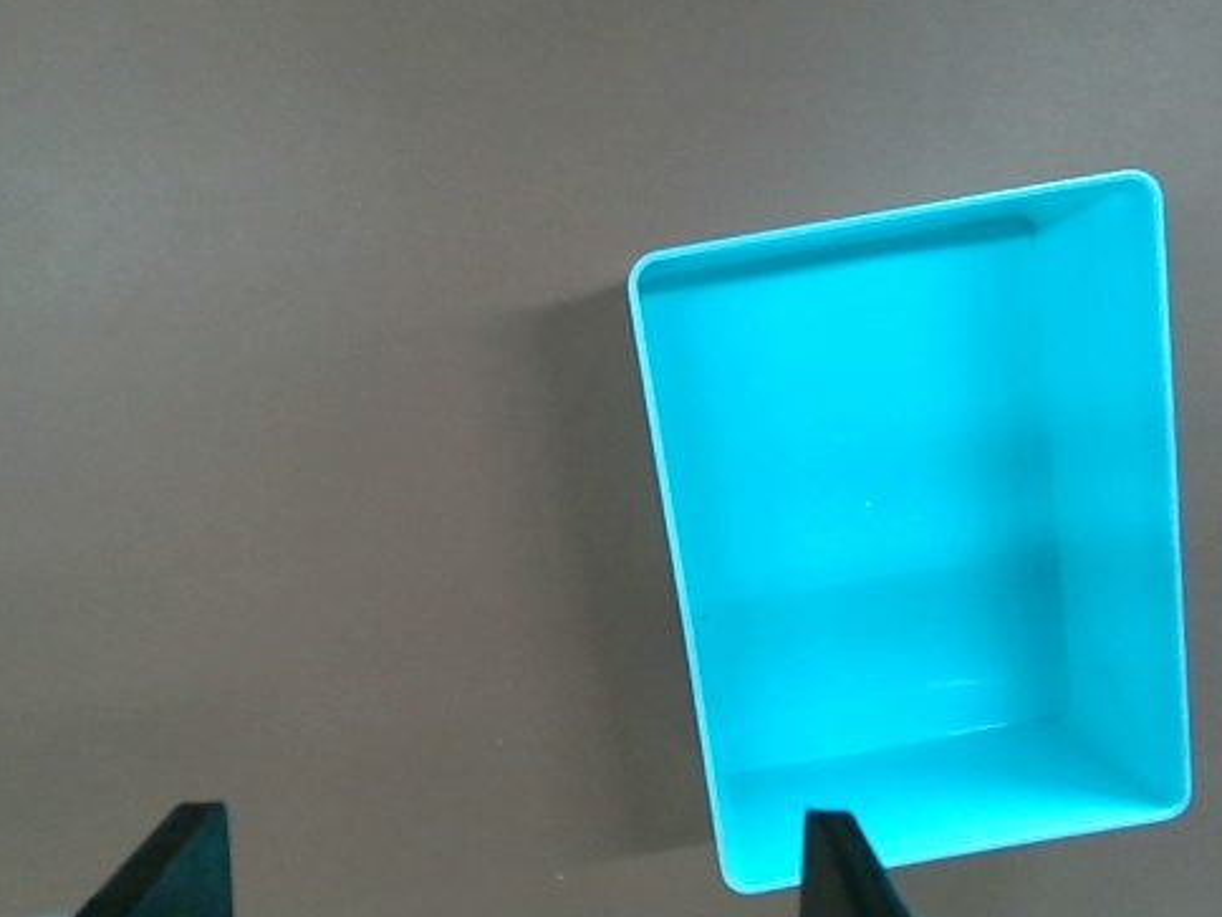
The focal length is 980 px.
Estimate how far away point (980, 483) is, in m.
0.554
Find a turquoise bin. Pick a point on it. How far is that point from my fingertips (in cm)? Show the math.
Where the fingertips would meet: pixel (525, 832), depth ≈ 16.4 cm
Turquoise bin: pixel (912, 407), depth ≈ 54.5 cm
Ahead = object depth − fingertip depth = 54.5 − 16.4 = 38.1 cm
Right of the fingertips ≈ 19.1 cm
Down from the fingertips ≈ -9.8 cm
Distance = √(ahead² + right² + down²) = √(38.1² + 19.1² + (-9.8)²) = 43.7 cm
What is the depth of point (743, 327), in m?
0.534
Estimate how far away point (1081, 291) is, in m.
0.497
